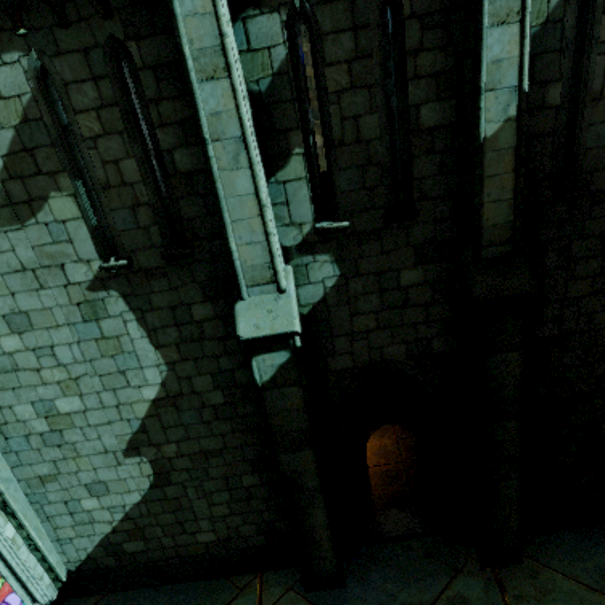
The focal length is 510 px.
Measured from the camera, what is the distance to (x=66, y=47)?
253 inches

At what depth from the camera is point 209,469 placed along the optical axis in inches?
346

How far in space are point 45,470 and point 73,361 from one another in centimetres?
232

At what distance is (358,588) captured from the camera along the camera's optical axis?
867 centimetres

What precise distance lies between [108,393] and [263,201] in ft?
13.4

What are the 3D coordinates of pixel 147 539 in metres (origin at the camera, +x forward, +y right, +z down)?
(9.35, -2.97, 4.57)

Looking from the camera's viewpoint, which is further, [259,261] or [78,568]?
[78,568]

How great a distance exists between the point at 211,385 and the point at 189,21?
15.9ft

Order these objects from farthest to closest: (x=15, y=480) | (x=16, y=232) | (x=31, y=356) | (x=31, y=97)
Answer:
(x=15, y=480), (x=31, y=356), (x=16, y=232), (x=31, y=97)

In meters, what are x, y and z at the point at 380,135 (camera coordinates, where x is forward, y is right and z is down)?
(6.86, 0.99, -2.03)

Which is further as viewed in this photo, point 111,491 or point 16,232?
point 111,491

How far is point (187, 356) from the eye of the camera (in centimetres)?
802

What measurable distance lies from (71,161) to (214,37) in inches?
96.7

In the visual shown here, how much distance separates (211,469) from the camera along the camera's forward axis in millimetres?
8776

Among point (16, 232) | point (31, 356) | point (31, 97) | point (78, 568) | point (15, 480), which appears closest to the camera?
point (31, 97)

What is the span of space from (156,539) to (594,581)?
786cm

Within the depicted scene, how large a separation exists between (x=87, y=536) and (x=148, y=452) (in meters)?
2.42

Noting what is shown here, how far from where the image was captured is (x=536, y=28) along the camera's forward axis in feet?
21.1

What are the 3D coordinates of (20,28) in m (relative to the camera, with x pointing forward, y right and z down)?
(6.28, -3.12, -2.96)

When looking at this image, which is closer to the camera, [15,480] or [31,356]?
[31,356]

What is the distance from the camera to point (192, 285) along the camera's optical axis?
7636mm

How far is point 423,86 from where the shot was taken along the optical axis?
665 cm

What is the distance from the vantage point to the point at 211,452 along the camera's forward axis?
28.4ft
